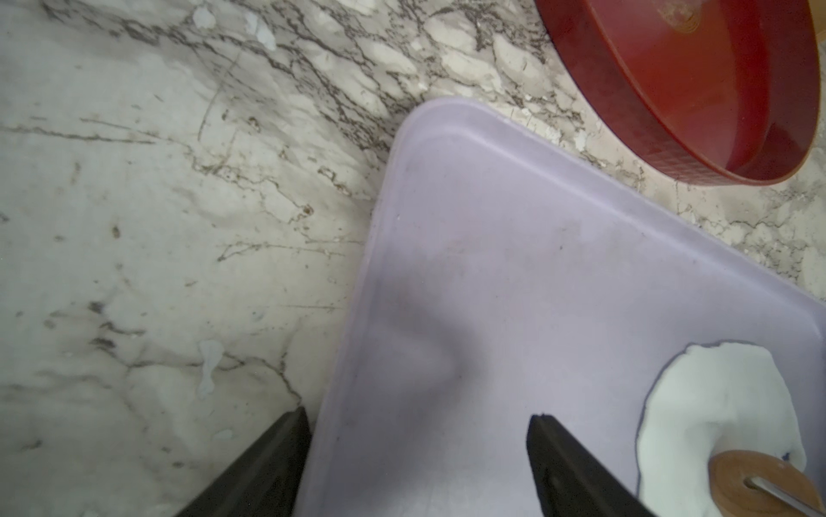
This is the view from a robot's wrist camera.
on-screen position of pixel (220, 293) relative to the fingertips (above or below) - Above.
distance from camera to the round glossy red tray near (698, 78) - 21.2 cm.
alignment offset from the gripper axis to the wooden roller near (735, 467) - 15.6 cm right, 5.8 cm down.
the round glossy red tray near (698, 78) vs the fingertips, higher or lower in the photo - Higher.
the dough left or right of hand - Right.
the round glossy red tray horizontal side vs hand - Right.
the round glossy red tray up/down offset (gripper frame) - 10.6 cm up.
